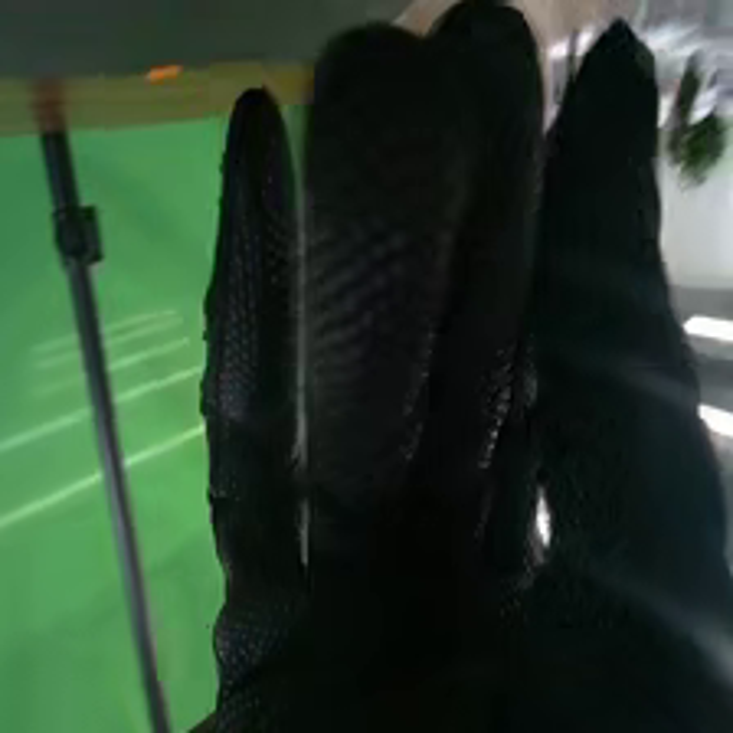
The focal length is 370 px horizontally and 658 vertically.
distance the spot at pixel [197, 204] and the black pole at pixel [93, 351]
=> 84.4cm.
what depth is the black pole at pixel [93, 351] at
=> 37.4cm.
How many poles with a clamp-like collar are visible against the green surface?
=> One pole
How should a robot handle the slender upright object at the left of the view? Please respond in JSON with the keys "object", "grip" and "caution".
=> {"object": "thin dark pole", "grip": "close the fingers around the shaft with moderate force", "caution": "avoid knocking it sideways, as it may tip over"}
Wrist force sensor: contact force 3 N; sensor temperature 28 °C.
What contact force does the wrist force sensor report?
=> 3 N
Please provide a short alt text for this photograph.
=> Dark textured gripper fingers before a green backdrop
